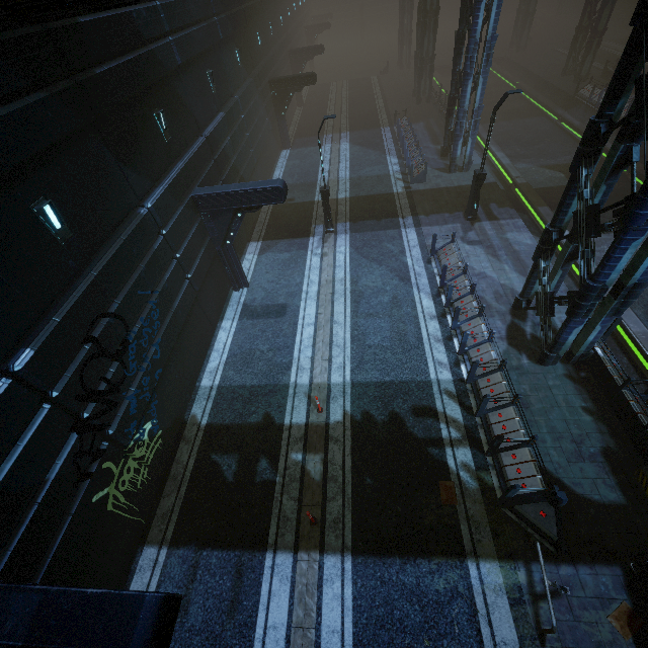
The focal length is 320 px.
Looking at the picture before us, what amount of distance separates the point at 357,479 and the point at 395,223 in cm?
1366

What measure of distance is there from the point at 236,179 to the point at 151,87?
6.69 meters

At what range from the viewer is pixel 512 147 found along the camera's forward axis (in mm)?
24859

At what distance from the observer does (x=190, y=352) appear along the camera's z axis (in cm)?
1217

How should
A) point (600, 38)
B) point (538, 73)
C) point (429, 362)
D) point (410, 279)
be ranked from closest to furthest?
point (429, 362), point (410, 279), point (600, 38), point (538, 73)

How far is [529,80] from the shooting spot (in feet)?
110

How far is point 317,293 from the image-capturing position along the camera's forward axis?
15102 millimetres

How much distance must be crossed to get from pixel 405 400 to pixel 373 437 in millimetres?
1716

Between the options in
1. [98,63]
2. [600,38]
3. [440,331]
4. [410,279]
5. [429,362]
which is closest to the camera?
[98,63]

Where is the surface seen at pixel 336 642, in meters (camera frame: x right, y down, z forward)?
(0.28, 7.10, 7.22)

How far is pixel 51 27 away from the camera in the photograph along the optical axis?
6988 mm

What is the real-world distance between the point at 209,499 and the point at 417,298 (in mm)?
10706

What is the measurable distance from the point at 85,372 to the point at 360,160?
23.1m

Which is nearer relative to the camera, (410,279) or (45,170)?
(45,170)

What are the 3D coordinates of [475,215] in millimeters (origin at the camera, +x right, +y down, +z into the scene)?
(7949, -5716, 17016)

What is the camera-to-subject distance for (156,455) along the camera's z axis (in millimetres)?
9938

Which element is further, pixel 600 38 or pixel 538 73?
pixel 538 73

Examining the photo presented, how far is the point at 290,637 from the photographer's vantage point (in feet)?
24.3

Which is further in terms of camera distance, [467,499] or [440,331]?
[440,331]

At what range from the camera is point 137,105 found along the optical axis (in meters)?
9.90

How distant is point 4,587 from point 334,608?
6.39 metres

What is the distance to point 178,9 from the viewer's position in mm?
12180

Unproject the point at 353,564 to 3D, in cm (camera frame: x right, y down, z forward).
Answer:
(75, 602, 812)
